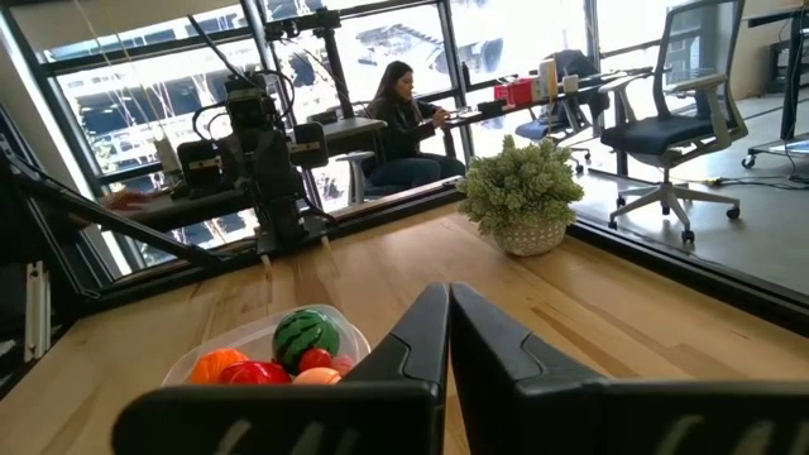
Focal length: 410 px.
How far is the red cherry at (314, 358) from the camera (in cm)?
33.3
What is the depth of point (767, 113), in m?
3.75
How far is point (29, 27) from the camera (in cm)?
275.1
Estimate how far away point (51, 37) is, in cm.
280.1
